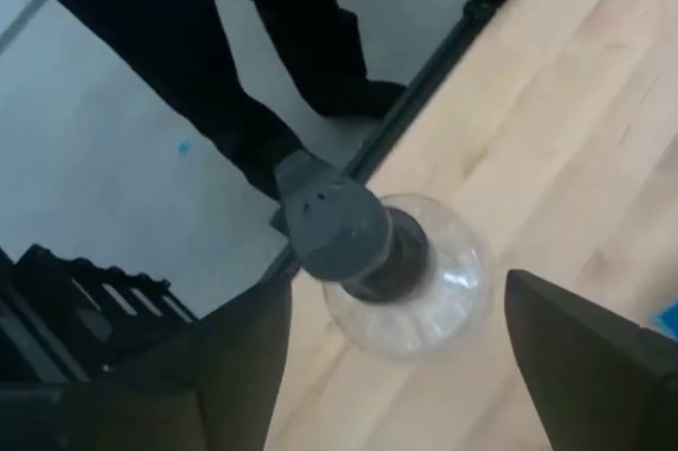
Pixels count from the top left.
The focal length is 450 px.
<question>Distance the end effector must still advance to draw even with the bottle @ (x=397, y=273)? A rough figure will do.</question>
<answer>20 millimetres.</answer>
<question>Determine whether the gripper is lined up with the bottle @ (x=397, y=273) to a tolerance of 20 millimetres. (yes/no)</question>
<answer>Yes.</answer>
